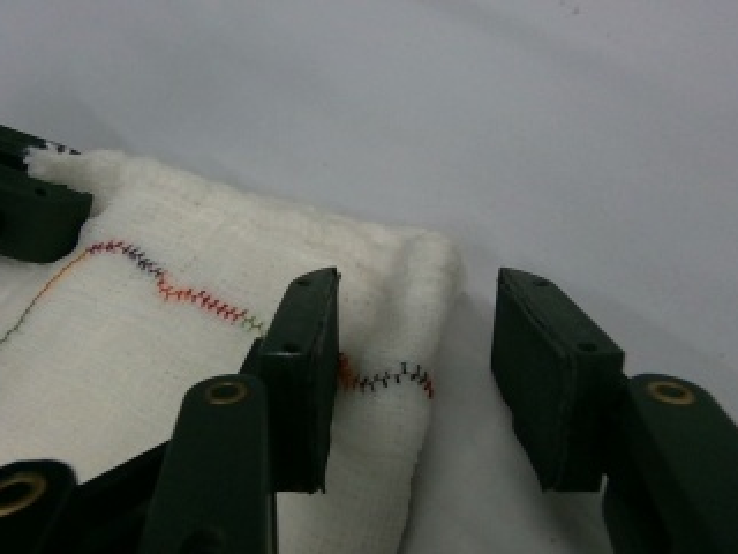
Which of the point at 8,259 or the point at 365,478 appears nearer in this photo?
the point at 365,478

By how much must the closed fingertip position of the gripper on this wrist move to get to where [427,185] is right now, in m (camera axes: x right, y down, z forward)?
(0.006, -0.032, 0.026)

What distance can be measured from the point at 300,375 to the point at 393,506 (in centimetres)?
3.2

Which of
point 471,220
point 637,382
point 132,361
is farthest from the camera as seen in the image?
point 471,220

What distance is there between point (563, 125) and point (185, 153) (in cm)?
11.7

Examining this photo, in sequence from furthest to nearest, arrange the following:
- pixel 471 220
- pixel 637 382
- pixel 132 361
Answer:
pixel 471 220 > pixel 132 361 > pixel 637 382

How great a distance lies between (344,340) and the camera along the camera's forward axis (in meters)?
0.097

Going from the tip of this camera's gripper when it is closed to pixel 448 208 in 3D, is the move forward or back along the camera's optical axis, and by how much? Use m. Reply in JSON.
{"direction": "forward", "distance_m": 0.021}

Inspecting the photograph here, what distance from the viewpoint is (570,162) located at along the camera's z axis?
0.435ft

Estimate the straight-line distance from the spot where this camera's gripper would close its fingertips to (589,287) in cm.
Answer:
4.1

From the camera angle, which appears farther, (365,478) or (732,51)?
(732,51)

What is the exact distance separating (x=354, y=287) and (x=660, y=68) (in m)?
0.112

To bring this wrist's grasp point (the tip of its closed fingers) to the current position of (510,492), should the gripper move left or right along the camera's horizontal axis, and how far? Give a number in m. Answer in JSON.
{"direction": "right", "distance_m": 0.018}

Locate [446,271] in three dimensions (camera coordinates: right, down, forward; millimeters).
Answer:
(15, -1, 100)

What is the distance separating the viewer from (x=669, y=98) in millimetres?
136

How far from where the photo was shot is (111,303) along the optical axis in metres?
0.118

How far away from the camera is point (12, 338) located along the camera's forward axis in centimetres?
12.1

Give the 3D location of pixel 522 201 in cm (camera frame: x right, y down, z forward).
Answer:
(4.0, -2.0, 13.0)

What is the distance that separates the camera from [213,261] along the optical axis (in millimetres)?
119

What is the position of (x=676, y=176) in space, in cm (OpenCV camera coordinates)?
(7.7, -2.5, 12.4)

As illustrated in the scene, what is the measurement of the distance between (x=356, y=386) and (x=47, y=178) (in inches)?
4.19

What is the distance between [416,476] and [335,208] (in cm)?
7.6

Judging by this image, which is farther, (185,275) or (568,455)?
(185,275)

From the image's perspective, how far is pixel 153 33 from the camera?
0.201 metres

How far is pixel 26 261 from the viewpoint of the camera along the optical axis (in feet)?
0.420

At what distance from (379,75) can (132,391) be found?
11.9 cm

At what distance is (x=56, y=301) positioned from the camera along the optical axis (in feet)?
0.401
